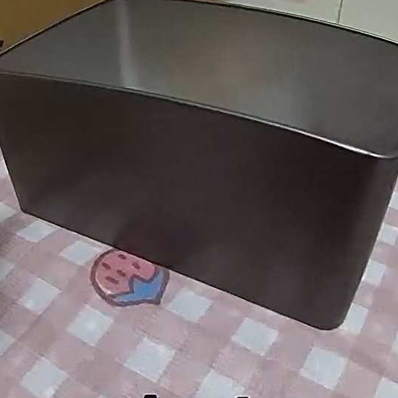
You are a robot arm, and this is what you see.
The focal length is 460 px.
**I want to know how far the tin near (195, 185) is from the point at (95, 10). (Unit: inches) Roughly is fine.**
about 5 in

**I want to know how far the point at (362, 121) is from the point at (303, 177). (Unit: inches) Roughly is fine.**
about 4 in

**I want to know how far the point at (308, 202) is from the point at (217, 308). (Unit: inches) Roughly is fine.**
about 2 in

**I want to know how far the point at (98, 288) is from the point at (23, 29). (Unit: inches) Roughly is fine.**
about 29 in

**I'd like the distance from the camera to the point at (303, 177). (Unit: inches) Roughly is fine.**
about 4 in

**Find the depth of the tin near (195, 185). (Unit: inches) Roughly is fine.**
about 5 in

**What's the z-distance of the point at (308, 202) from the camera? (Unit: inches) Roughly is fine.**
about 5 in

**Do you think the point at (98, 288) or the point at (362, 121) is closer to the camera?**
the point at (98, 288)

